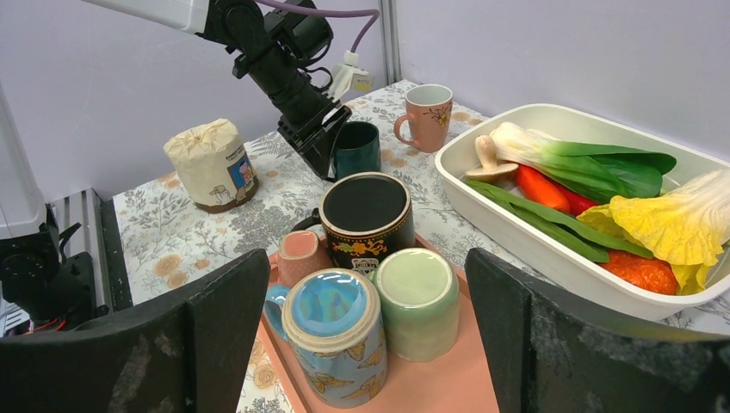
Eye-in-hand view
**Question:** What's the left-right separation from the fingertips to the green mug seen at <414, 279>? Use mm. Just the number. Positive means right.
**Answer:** 44

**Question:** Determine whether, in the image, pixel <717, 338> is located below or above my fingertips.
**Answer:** below

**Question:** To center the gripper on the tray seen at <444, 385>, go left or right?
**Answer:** right

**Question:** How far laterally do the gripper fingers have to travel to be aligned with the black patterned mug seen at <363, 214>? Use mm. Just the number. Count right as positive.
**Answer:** -5

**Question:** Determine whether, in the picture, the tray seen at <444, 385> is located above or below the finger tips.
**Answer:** below

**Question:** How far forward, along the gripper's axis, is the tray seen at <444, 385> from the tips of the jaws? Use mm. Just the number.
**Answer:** 21

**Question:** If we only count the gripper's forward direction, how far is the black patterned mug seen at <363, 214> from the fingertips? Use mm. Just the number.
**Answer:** 170

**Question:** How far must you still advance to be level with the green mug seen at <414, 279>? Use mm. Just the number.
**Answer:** 96

